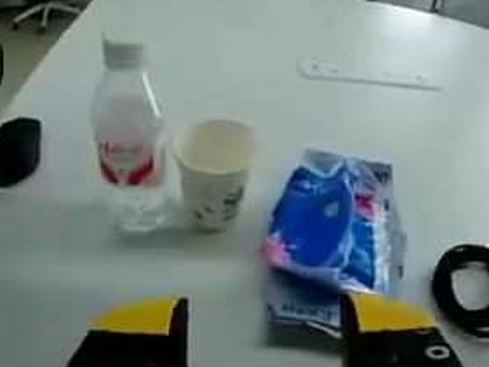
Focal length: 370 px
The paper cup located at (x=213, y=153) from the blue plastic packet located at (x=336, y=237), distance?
Approx. 12.6 cm.

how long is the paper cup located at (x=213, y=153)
Approx. 8.8 cm.

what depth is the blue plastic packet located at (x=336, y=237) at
Approx. 29.9 cm.

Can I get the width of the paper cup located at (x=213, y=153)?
Approx. 5.4 cm.

